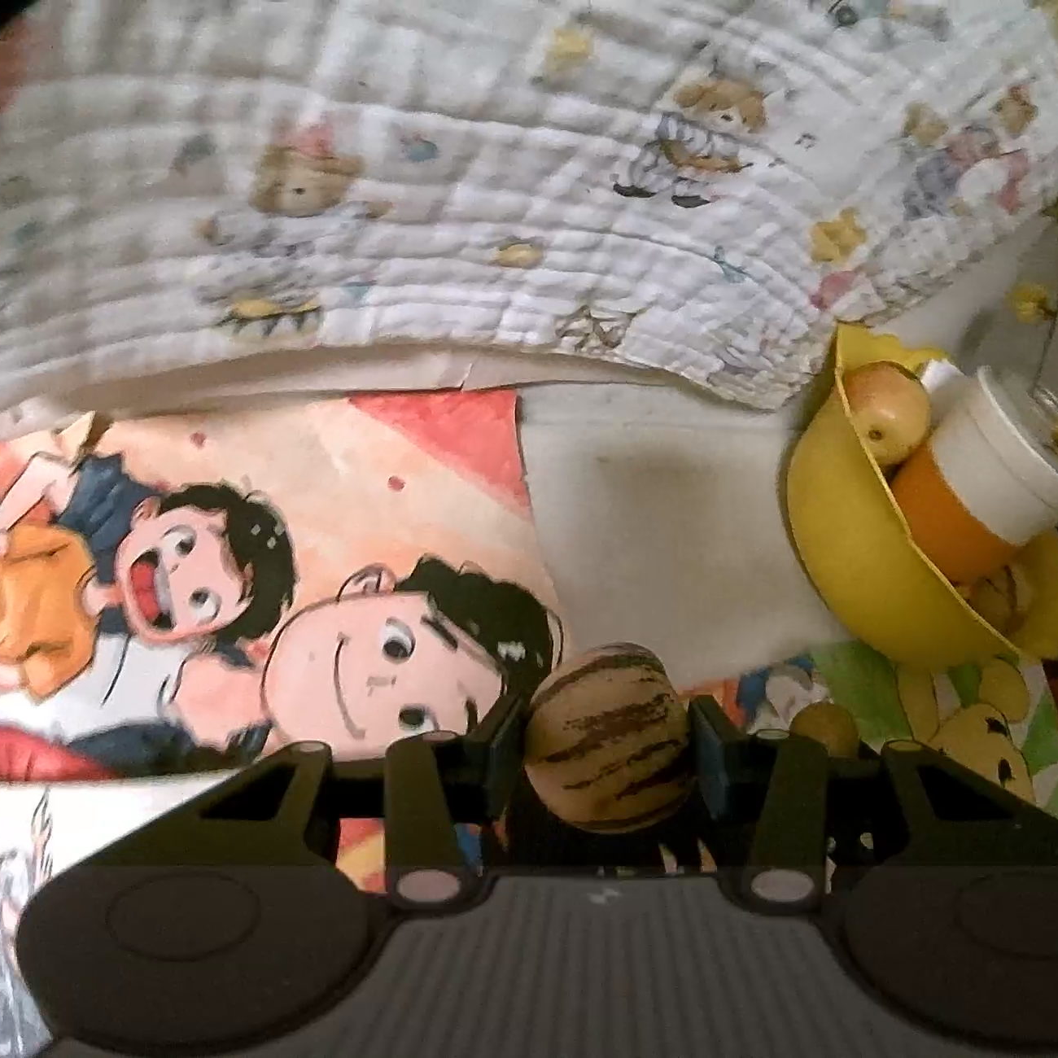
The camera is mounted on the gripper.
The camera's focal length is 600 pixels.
Q1. Must the bowl near 859,556 go left or right to be in the horizontal centre of the picture?
A1. left

Q2. The brown fruit near 886,398 doesn't move. Which way, right or left, does the white quilted cloth near 674,185 need to travel in the image to reach it?
A2. right

Q3. In the picture, would the striped fruit near 606,740 be moved right or left to get to the brown fruit near 886,398?
A3. right

Q4. The bowl near 859,556 is where the white quilted cloth near 674,185 needs to go. Does it have to move closer to the camera or farther from the camera?
A4. farther

Q5. Based on the photo, is the striped fruit near 606,740 narrow enough to grip with fingers that open to 2 cm?
A5. no

Q6. Toward the bowl near 859,556: does the striped fruit near 606,740 go closer to the camera or farther from the camera?
A6. farther

